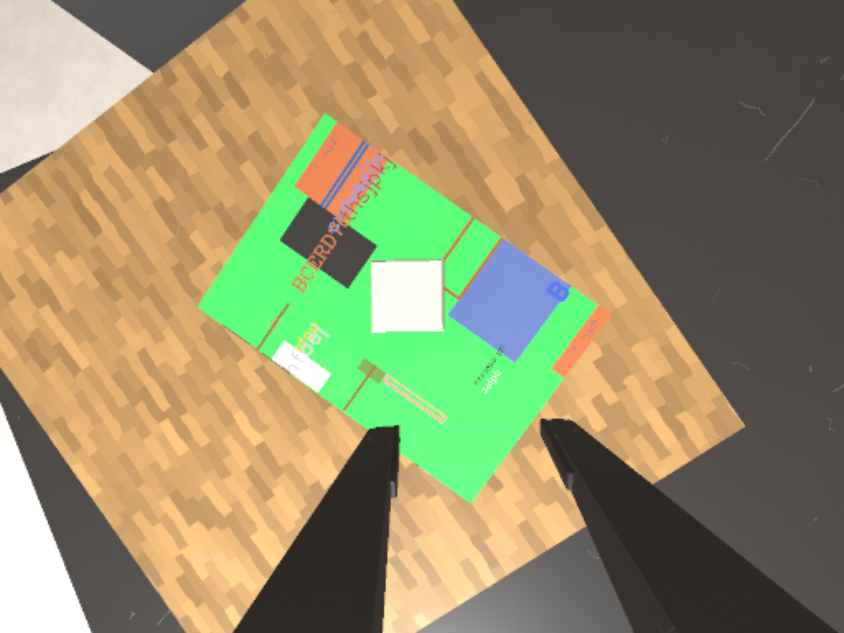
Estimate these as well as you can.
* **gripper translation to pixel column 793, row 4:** Right 22.4 cm; up 15.8 cm; forward 25.0 cm
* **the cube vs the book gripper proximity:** The cube
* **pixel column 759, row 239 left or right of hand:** Right
